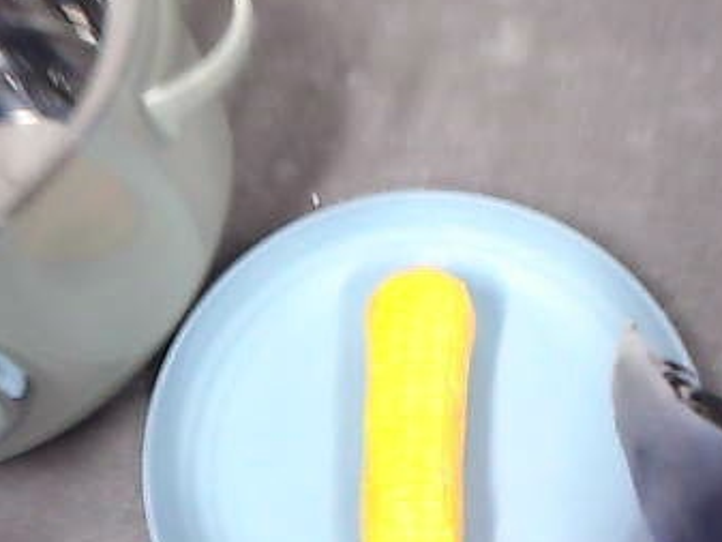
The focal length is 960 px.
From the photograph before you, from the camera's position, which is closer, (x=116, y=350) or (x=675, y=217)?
(x=116, y=350)

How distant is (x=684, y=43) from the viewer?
17.43 inches

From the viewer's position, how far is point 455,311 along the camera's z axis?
14.01 inches

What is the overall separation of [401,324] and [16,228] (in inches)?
5.52

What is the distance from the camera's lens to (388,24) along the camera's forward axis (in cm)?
47.9

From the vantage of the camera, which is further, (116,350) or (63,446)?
(63,446)

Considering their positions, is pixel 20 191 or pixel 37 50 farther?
pixel 37 50

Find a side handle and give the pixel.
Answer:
[206,33]

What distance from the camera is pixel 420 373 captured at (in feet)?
1.129

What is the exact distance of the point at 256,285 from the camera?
0.396m

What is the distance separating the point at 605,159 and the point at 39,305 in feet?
0.795

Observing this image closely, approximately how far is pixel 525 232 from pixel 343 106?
0.120 meters

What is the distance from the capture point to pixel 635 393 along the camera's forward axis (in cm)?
13.2

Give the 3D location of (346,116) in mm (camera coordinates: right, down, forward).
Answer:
(-7, -73, 454)

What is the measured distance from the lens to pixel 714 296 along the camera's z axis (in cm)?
38.4

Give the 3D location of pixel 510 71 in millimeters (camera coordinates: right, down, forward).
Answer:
(70, -93, 451)

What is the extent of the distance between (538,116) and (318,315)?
13.7 cm

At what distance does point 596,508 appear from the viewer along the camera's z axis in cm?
35.0
